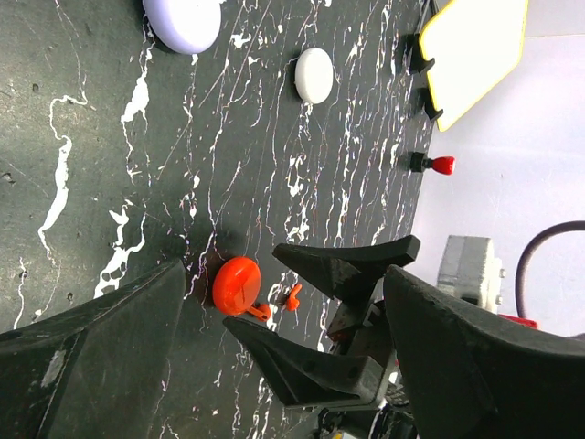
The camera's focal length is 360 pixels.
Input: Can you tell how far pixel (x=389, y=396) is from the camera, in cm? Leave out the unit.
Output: 24.3
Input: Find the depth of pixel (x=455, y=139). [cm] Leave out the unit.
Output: 80.9
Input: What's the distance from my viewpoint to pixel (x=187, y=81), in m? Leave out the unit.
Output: 0.234
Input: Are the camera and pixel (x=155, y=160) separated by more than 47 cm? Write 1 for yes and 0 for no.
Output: 0
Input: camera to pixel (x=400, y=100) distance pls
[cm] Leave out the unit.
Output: 58.6
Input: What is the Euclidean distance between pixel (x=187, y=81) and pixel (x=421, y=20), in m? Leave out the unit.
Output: 0.529
